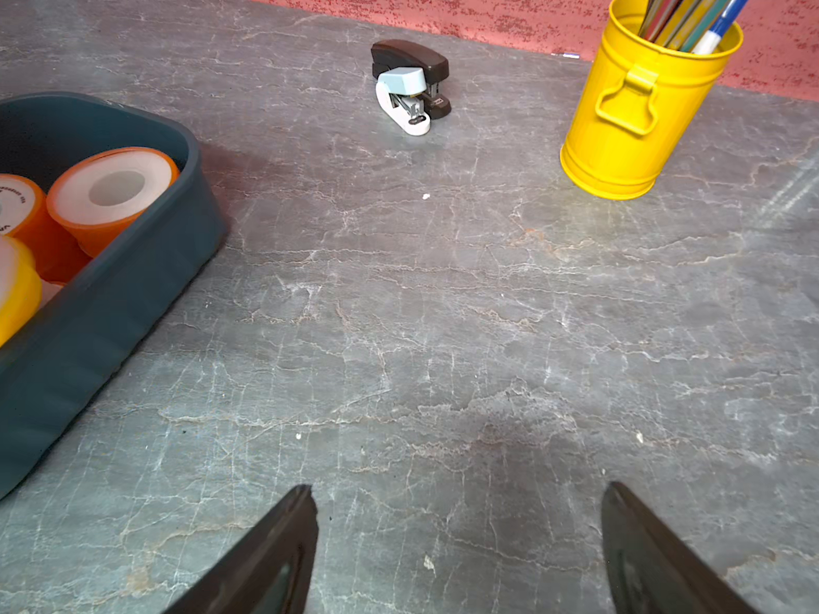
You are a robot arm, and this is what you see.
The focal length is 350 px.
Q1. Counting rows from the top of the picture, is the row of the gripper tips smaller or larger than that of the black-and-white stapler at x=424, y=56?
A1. The row number is larger for the gripper tips.

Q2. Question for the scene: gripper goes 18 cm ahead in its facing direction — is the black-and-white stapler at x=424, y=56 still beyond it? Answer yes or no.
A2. yes

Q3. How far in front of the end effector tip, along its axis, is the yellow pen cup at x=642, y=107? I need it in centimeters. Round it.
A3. I'd say 22 cm.

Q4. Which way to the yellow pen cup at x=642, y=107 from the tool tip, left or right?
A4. Right.

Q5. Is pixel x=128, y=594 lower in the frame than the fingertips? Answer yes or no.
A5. Yes.

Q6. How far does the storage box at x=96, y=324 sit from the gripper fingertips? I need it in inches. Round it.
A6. The gap is 8 in.

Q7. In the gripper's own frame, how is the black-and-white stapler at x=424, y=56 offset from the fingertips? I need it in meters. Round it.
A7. Move the gripper 0.03 m to the left, 0.14 m up and 0.34 m forward.

